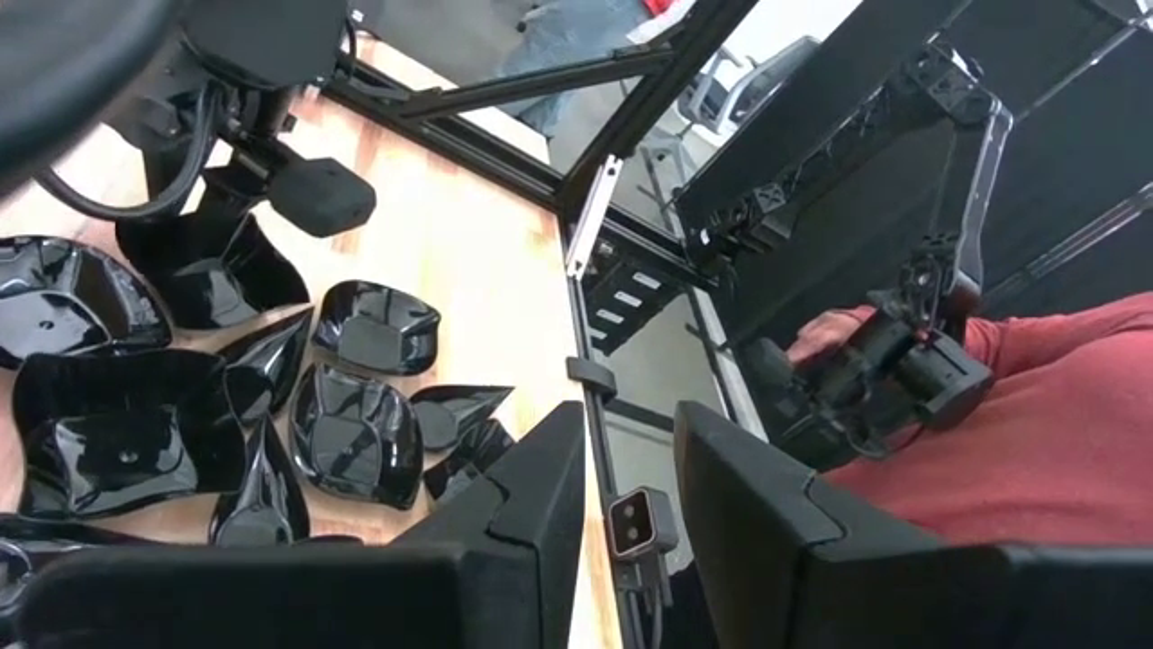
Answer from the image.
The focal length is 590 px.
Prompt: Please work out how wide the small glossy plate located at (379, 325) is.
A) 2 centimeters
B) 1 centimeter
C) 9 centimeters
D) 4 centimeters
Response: C) 9 centimeters

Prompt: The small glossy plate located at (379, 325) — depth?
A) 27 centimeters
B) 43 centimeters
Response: B) 43 centimeters

